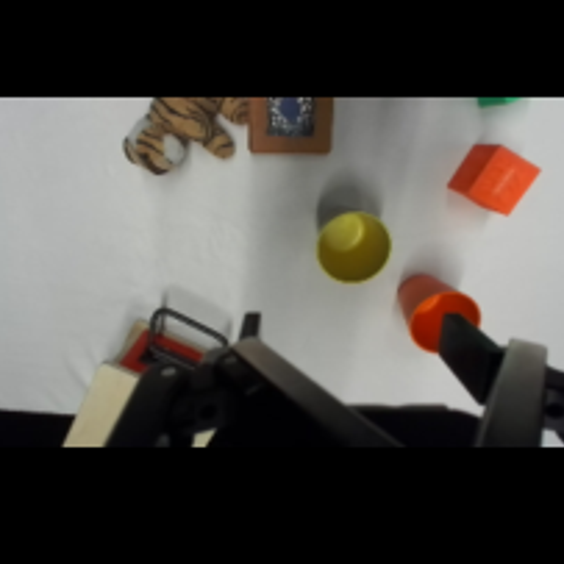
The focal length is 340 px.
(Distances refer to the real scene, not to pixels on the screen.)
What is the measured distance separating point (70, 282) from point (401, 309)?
44.1cm

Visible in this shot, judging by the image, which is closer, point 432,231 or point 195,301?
point 432,231

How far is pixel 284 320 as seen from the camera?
475mm

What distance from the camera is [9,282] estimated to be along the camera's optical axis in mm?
458

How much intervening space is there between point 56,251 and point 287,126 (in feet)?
1.108

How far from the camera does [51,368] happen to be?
1.660 feet

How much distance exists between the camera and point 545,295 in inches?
17.98

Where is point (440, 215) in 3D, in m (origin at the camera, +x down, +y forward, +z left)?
(-0.084, 0.420, -0.199)

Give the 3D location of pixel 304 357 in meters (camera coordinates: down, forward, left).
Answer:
(0.110, 0.495, -0.033)

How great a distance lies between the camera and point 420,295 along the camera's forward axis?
0.393 m

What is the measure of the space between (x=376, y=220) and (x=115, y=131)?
317 millimetres

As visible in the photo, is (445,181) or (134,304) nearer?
(445,181)

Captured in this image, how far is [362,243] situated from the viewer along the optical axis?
0.418 m

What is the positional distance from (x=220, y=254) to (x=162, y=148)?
0.473 feet

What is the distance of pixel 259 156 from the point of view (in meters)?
0.399

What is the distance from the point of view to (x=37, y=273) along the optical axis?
0.453 meters

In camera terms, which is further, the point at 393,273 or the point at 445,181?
the point at 393,273

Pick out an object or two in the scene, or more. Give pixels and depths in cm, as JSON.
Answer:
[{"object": "tiger", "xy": [179, 131], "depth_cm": 34.6}]
